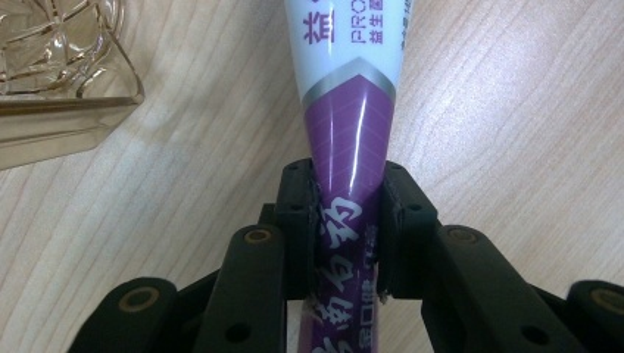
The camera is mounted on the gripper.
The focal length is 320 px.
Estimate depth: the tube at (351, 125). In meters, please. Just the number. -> 0.083
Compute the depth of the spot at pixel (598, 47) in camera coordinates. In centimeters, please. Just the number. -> 11.5
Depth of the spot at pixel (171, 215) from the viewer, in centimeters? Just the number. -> 12.3
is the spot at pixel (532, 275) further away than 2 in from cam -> yep
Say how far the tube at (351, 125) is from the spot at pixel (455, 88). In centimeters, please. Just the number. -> 5.8
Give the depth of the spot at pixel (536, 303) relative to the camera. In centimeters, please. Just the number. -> 5.3
